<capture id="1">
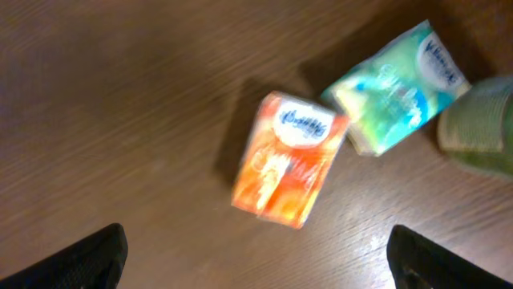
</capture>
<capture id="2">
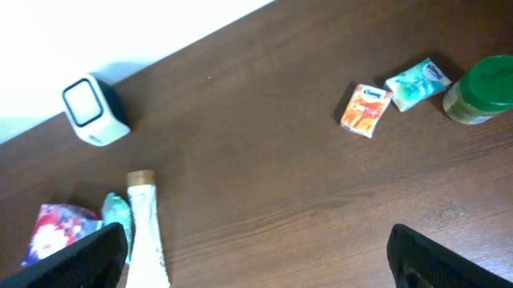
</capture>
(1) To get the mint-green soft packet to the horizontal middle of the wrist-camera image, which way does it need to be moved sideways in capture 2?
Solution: right
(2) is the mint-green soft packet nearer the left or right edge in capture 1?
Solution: right
